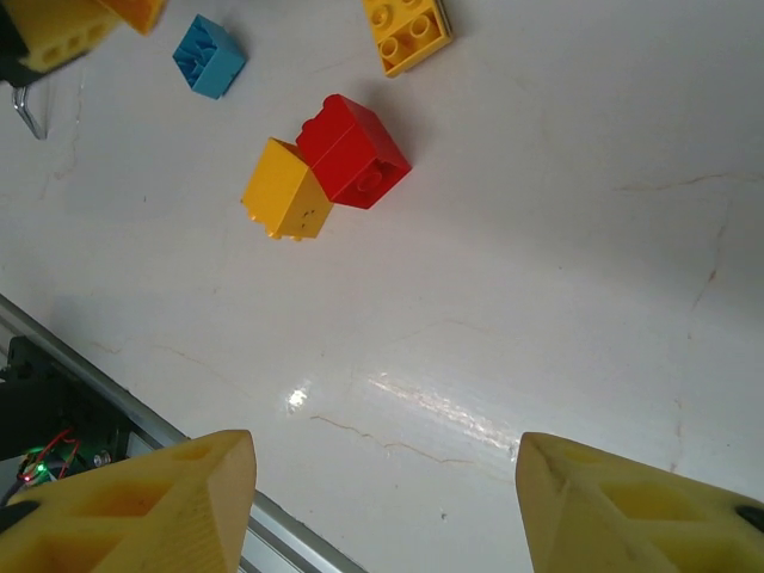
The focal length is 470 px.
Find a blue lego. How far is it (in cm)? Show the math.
Pixel: (208, 56)
Edge pixels: (191, 89), (225, 31)
Size in pixels = sqrt((225 - 191)**2 + (89 - 31)**2) = 67 px
Actual size ~ 4.0 cm
Depth = focal length * actual size / size in pixels = 470 * 4.0 / 67 = 28.1 cm
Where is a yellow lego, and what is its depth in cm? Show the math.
Pixel: (284, 197)
Edge pixels: (252, 177), (328, 212)
Size in pixels = sqrt((328 - 252)**2 + (212 - 177)**2) = 84 px
Actual size ~ 4.2 cm
Depth = focal length * actual size / size in pixels = 470 * 4.2 / 84 = 23.5 cm
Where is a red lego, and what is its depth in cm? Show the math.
Pixel: (356, 161)
Edge pixels: (321, 110), (380, 197)
Size in pixels = sqrt((380 - 321)**2 + (197 - 110)**2) = 105 px
Actual size ~ 4.9 cm
Depth = focal length * actual size / size in pixels = 470 * 4.9 / 105 = 21.9 cm
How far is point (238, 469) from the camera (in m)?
0.085
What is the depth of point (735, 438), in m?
0.161
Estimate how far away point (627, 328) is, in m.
0.179
